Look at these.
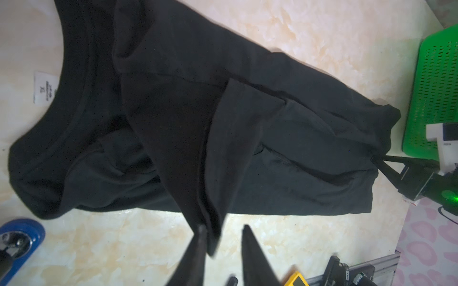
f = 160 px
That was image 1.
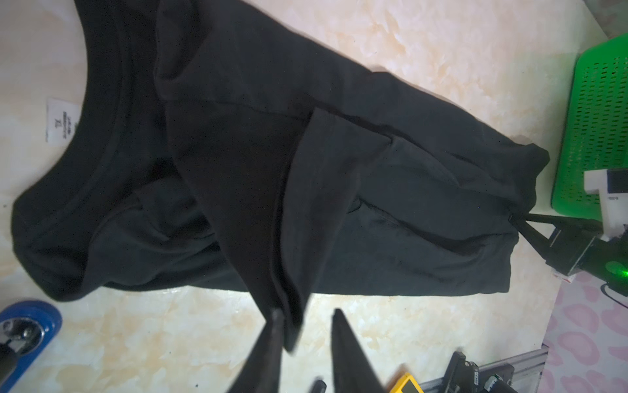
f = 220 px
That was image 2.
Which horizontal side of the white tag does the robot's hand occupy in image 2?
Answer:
right
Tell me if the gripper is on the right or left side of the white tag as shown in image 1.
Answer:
right
